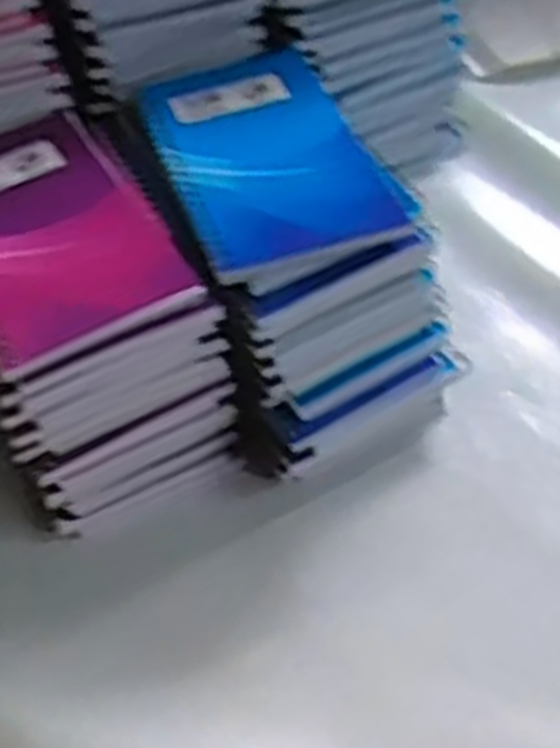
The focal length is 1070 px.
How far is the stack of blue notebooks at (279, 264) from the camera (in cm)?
48.7
